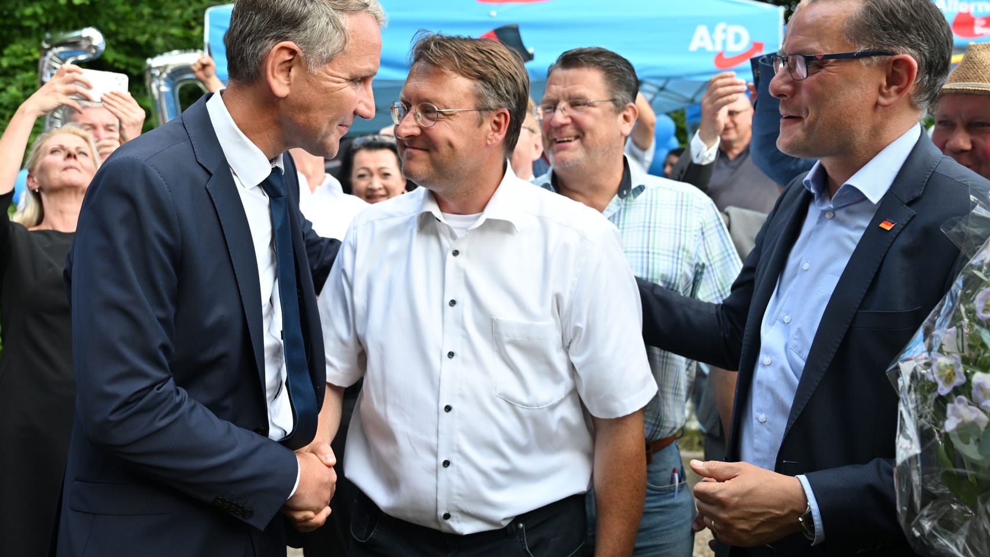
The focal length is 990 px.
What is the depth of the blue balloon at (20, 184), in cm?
448.8
